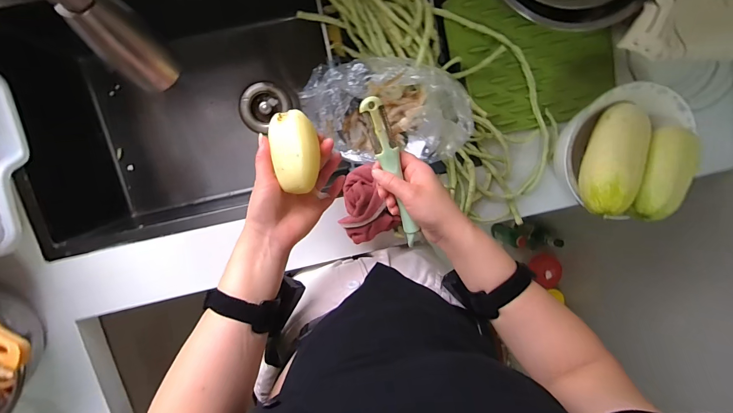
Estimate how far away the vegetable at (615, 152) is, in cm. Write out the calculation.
Edge pixels: (630, 102), (602, 215)
True size ~ 17.1 cm
Size in the image = sqrt((630 - 602)**2 + (215 - 102)**2) = 116 px
Focal length ~ 340 px
Distance = focal length * true size / size in the image = 340 * 17.1 / 116 = 50.1 cm
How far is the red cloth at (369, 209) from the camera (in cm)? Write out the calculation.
Edge pixels: (354, 168), (388, 231)
True size ~ 11.2 cm
Size in the image = sqrt((388 - 354)**2 + (231 - 168)**2) = 72 px
Distance = focal length * true size / size in the image = 340 * 11.2 / 72 = 52.9 cm
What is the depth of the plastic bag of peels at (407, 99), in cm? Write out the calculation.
Edge pixels: (301, 107), (471, 107)
True size ~ 26.7 cm
Size in the image = 471 - 301 = 170 px
Distance = focal length * true size / size in the image = 340 * 26.7 / 170 = 53.4 cm
